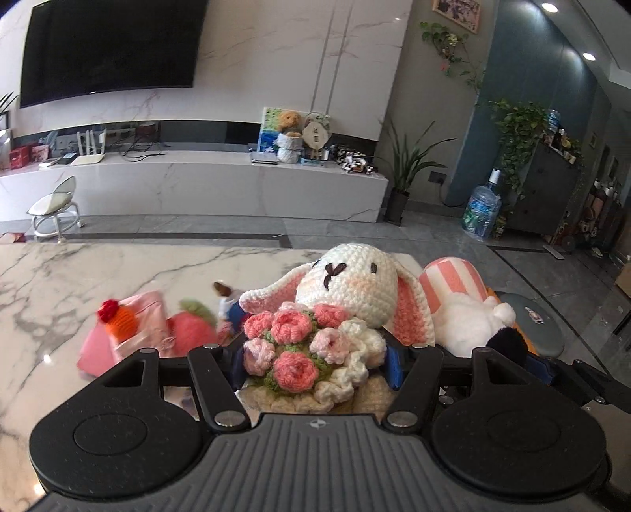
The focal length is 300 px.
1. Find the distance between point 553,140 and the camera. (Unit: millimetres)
2030 millimetres.
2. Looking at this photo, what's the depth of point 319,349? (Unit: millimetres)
106 millimetres.
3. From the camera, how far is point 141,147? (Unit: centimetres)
141.3 centimetres.
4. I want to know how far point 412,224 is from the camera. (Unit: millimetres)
2007 millimetres.
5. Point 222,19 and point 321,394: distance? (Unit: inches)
70.0 inches.
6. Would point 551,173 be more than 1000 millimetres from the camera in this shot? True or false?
True.
